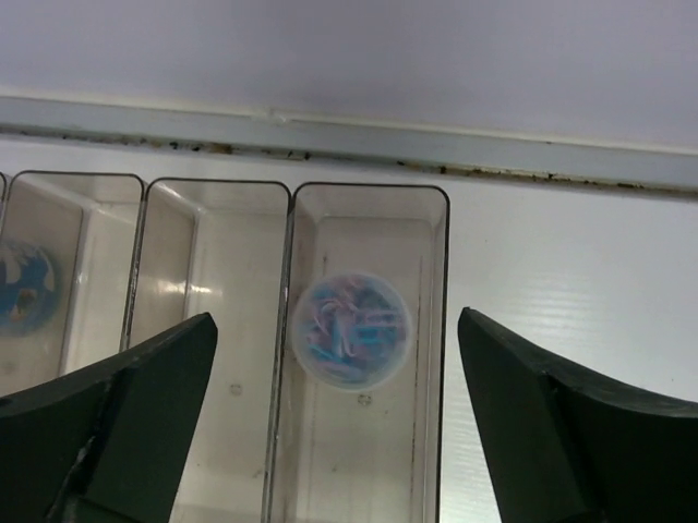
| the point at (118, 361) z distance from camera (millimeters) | 99 |
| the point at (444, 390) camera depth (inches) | 10.0 |
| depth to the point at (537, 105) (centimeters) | 25.9 |
